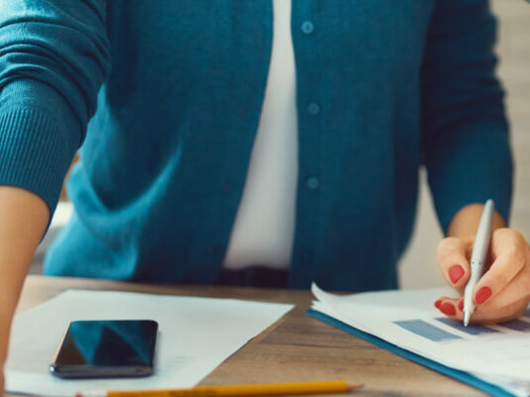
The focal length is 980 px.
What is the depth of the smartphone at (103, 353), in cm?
77.7
